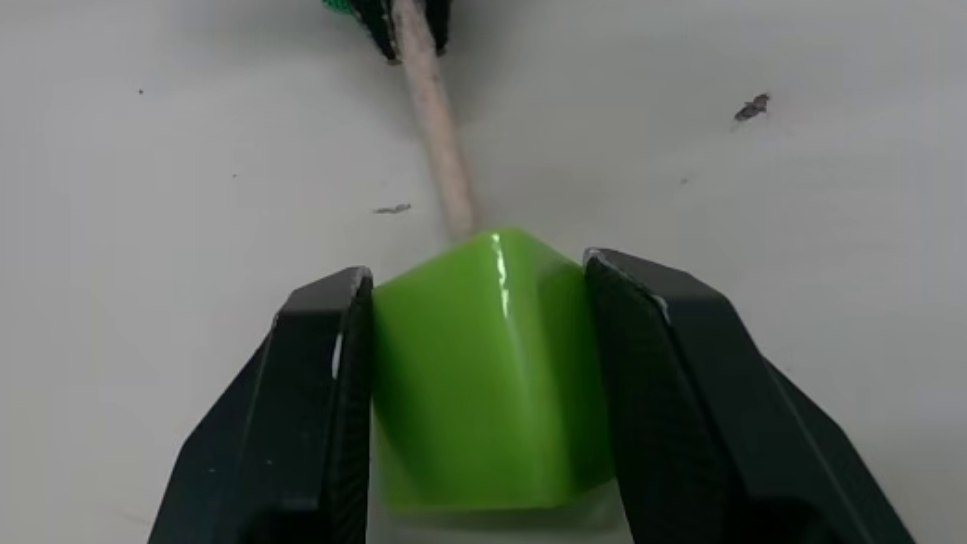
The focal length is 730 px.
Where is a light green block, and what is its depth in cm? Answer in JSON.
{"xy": [479, 359], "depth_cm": 8.3}
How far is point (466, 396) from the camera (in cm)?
8.3
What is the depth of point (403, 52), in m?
0.11
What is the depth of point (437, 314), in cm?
8.8
